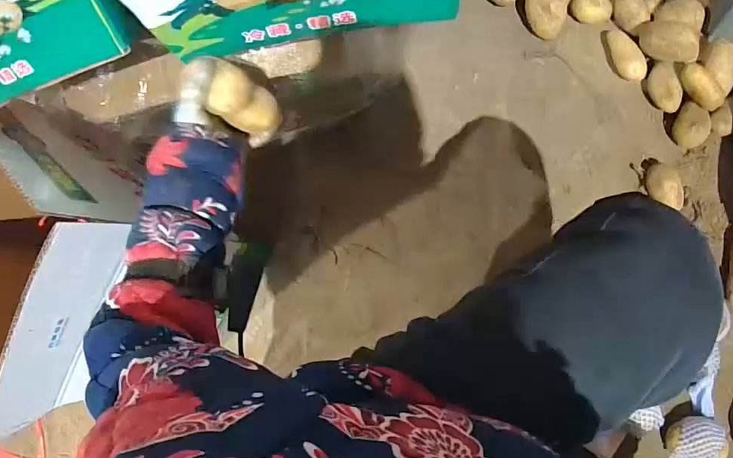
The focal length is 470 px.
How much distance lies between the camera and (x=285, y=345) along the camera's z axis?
79.3 cm

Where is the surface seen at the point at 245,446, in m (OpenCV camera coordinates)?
(-0.047, 0.085, 0.165)

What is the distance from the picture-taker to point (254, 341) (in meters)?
0.805

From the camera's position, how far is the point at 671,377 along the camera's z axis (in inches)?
10.91

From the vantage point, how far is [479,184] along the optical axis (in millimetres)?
751

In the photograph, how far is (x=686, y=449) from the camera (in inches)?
21.94

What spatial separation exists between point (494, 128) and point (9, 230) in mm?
758

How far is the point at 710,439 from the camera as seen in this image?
1.792 ft

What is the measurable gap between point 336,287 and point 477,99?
405 millimetres

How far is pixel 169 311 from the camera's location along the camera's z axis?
33.0 cm

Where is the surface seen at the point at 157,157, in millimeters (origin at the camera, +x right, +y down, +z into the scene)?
(-186, -71, 392)

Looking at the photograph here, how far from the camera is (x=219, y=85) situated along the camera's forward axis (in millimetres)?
394

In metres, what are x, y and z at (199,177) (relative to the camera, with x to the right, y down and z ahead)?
(-0.143, -0.048, 0.389)

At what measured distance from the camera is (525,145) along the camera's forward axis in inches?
29.44
